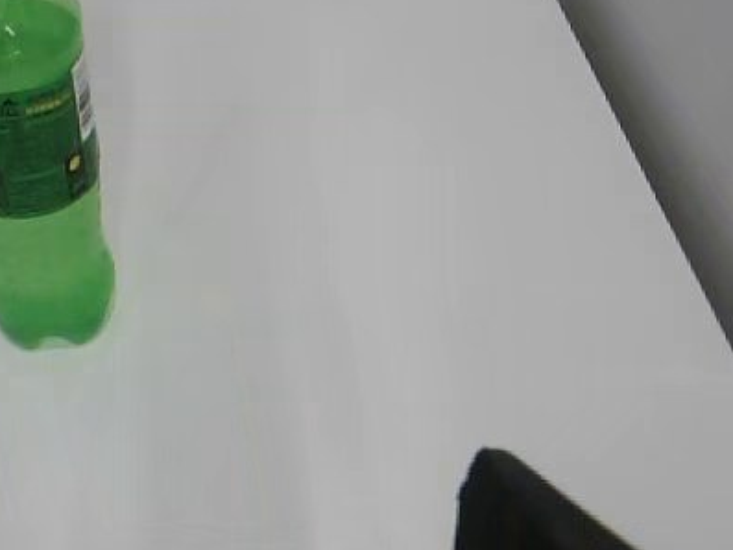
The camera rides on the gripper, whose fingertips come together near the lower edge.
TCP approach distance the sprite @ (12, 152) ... 8.0 inches
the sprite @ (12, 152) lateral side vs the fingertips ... left
